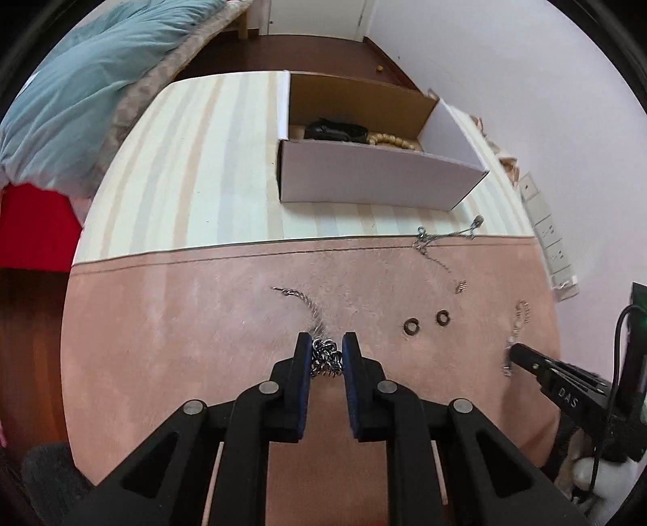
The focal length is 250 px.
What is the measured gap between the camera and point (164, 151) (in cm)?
20.8

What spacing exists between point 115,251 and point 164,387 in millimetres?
128

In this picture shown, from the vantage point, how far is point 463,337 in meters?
0.191

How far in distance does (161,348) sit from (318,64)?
5.658 feet

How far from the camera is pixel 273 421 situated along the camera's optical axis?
0.066 metres

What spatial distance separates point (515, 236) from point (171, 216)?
39.3cm

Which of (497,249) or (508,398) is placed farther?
(497,249)

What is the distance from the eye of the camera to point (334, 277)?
19.0cm

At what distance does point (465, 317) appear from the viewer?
7.81 inches

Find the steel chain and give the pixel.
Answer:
[324, 355]

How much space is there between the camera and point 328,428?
5.90 inches

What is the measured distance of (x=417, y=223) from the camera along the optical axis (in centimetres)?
22.4

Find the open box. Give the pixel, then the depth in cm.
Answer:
(376, 182), 19.0 cm

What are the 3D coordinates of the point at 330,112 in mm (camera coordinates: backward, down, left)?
(-232, -179, -6)

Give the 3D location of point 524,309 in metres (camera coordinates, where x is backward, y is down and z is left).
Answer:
(-0.216, 0.040, -0.229)

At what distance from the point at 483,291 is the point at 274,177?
23.2cm

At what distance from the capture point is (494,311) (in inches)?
8.15

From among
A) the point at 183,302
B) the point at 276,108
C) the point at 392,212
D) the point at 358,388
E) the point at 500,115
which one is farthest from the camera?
the point at 500,115

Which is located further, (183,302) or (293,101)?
(293,101)
